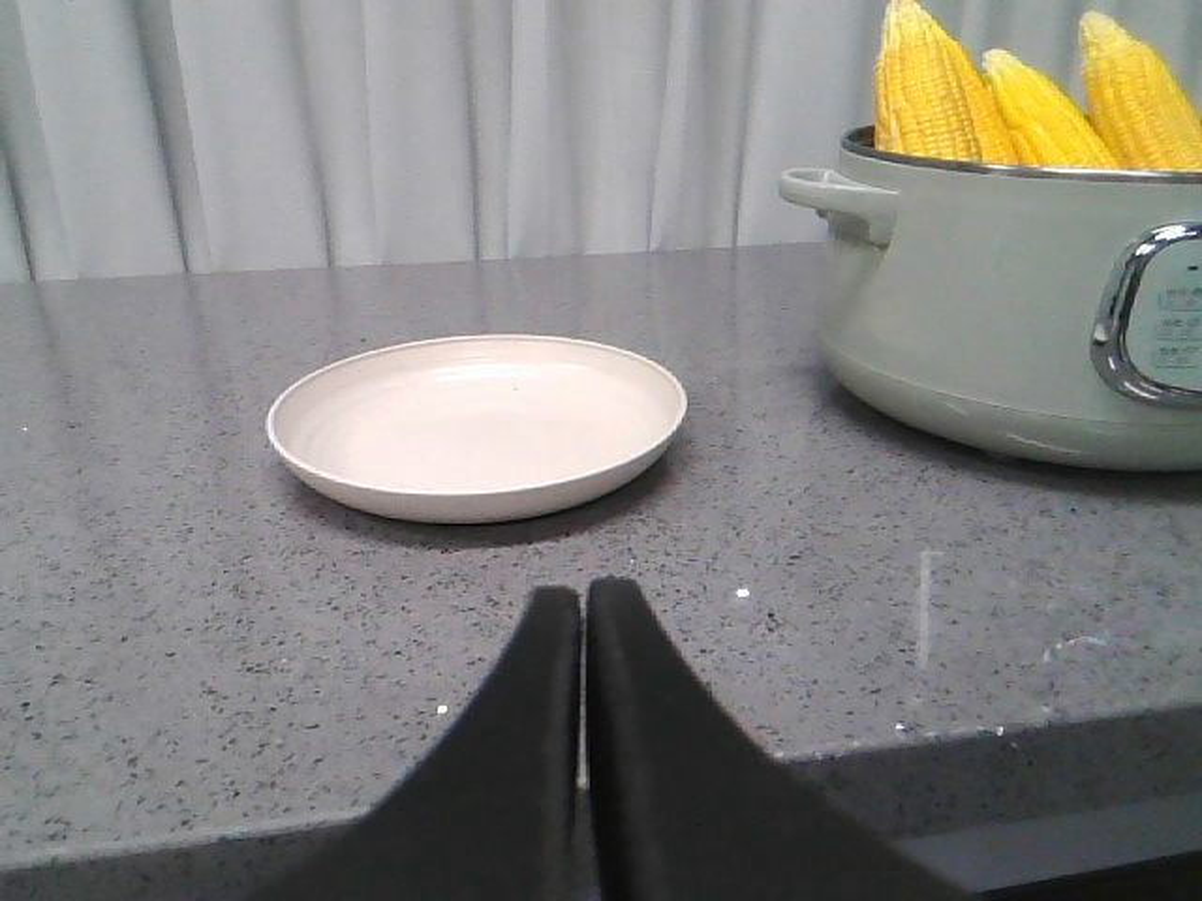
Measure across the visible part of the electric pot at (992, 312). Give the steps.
Real size ≈ 12.3 cm
Opposite edges: (974, 445), (1012, 166)
Size in pixels = √((1012 − 974)² + (445 − 166)²) = 282 px
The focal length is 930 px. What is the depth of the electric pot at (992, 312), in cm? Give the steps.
Depth = focal length × real size / size in pixels = 930 × 12.3 / 282 = 40.6 cm
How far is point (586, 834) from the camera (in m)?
0.107
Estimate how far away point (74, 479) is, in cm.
44.3
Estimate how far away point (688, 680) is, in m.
0.091
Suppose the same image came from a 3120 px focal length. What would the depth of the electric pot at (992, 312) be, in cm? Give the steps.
Depth = focal length × real size / size in pixels = 3120 × 12.3 / 282 = 136.1 cm
